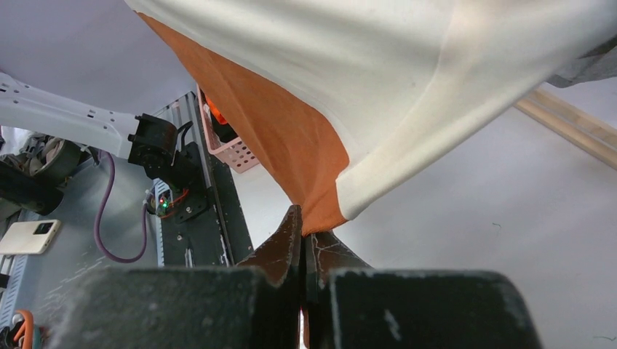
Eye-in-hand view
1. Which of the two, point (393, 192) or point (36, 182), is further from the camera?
Point (36, 182).
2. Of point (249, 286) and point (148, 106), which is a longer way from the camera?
Point (148, 106).
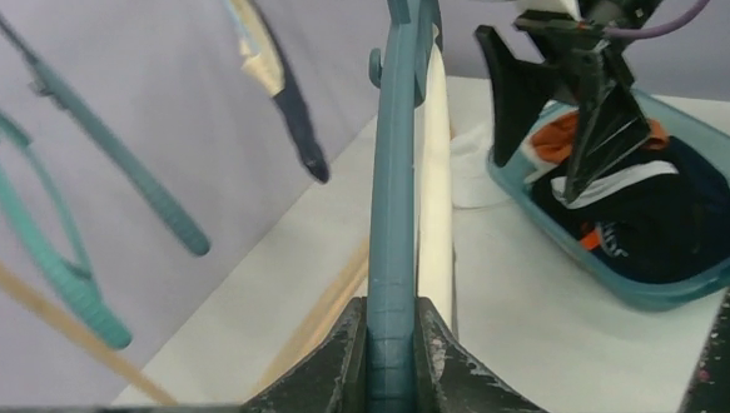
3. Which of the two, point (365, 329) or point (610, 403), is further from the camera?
Point (610, 403).
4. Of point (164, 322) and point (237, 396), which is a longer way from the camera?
Point (164, 322).
